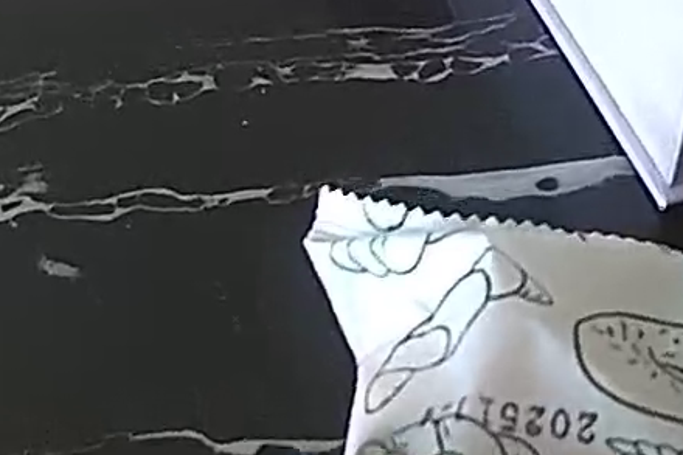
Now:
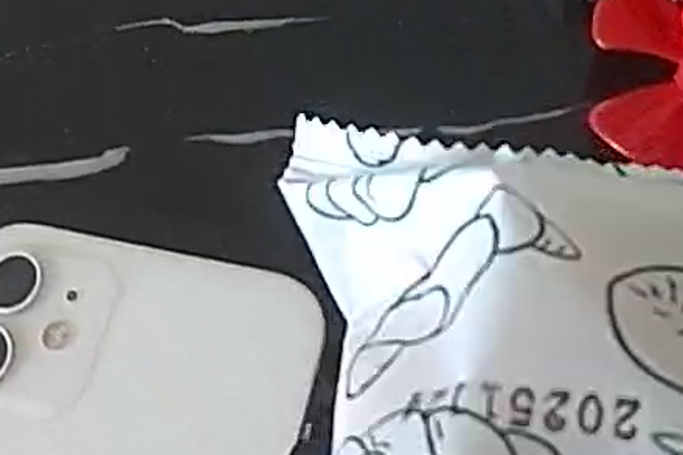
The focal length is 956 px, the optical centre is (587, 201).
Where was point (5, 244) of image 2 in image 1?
out of view
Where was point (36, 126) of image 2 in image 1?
out of view
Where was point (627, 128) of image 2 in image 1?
out of view
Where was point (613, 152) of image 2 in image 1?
out of view
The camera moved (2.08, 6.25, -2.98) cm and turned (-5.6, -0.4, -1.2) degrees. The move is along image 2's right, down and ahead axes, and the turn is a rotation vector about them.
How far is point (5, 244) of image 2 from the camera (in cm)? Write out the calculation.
In image 1: out of view, so can't triangulate
Estimated depth ≈ 14.7 cm
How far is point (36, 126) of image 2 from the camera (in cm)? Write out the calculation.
In image 1: out of view, so can't triangulate
Estimated depth ≈ 17.1 cm
